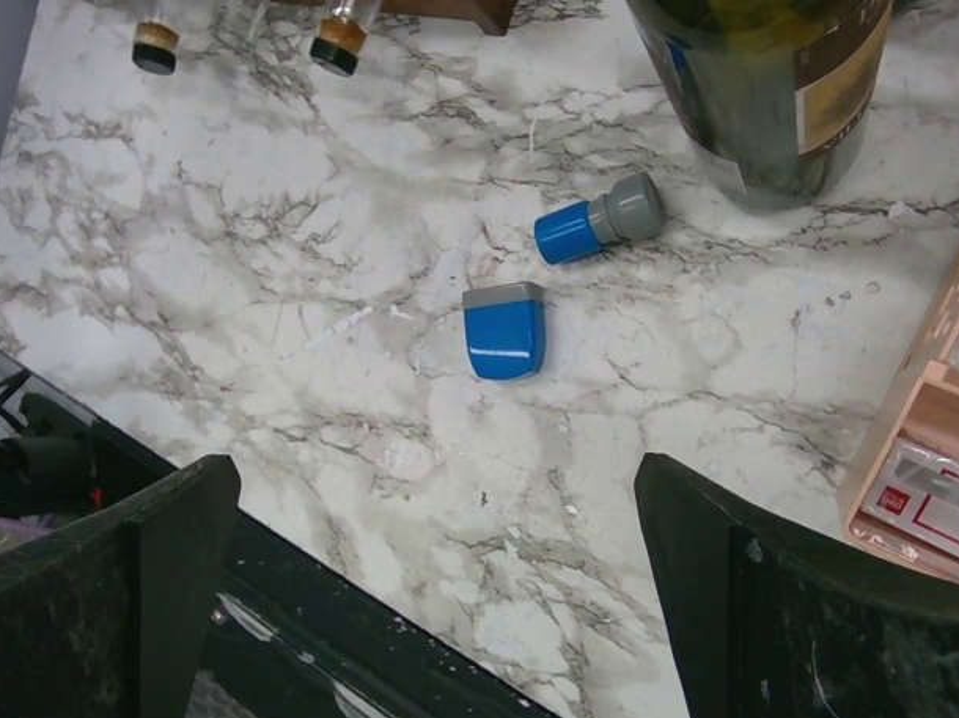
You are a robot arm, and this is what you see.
Q1. In 'from the camera, the small blue plastic cap at (563, 231) is on the ___ of the wine bottle at (766, 63)', which option is correct, right or left?
A1. Left

Q2. Scanning the image column by column from left to right, which do you reach first, the small blue plastic cap at (563, 231) or the wine bottle at (766, 63)?
A2. The small blue plastic cap

Q3. Rejecting the object shown higher in the frame, which of the wine bottle at (766, 63) or the small blue plastic cap at (563, 231) would be chosen?
A3. The small blue plastic cap

